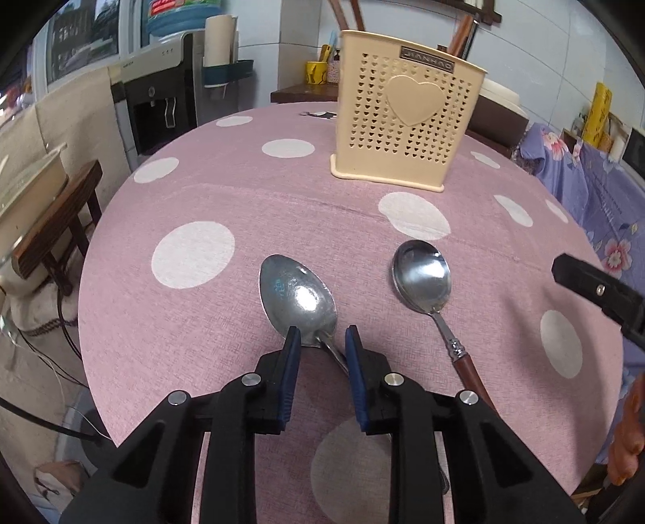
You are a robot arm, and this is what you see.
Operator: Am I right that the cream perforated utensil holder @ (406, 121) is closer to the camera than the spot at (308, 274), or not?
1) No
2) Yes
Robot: 1) No
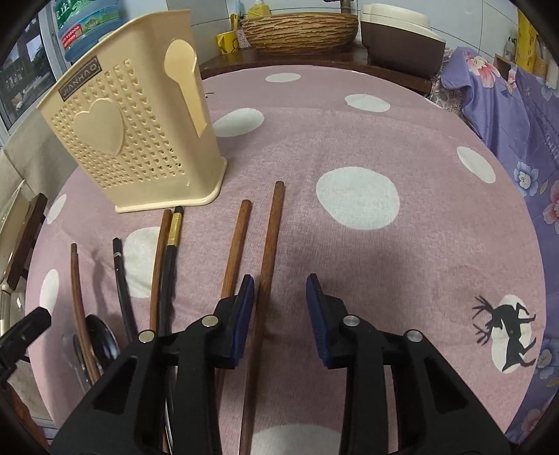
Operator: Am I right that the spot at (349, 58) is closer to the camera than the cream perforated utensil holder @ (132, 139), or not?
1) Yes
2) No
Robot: 2) No
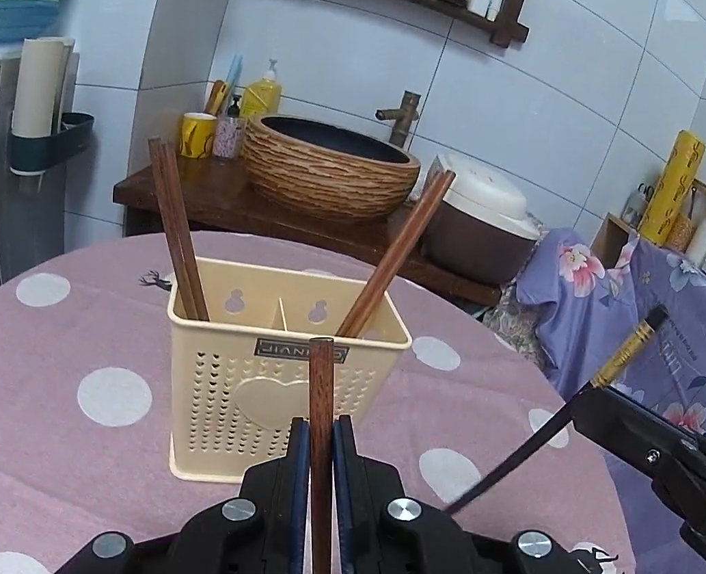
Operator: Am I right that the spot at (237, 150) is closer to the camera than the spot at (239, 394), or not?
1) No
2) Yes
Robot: 1) No
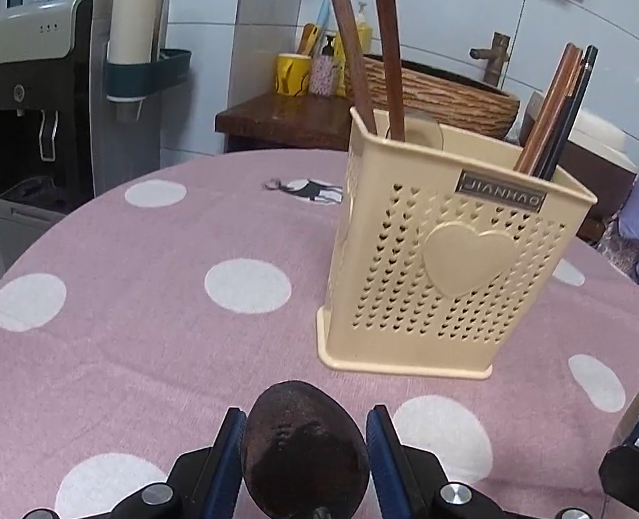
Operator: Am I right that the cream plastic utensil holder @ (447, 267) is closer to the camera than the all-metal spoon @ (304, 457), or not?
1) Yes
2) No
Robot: 2) No
